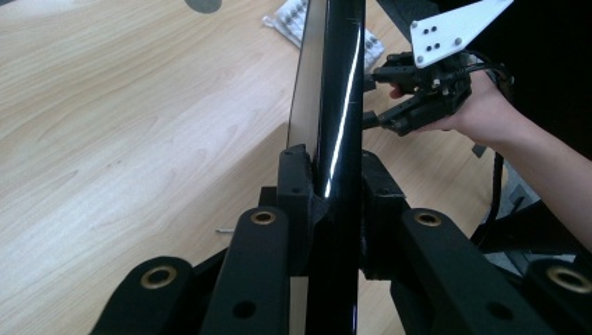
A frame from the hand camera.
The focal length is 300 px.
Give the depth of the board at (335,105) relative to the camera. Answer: 9.2 cm
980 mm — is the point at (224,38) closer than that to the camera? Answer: yes
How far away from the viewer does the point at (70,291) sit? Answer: 28.8 cm
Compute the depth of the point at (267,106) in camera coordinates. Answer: 39.6 cm
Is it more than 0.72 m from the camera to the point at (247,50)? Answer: no
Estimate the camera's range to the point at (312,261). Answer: 8.3 cm
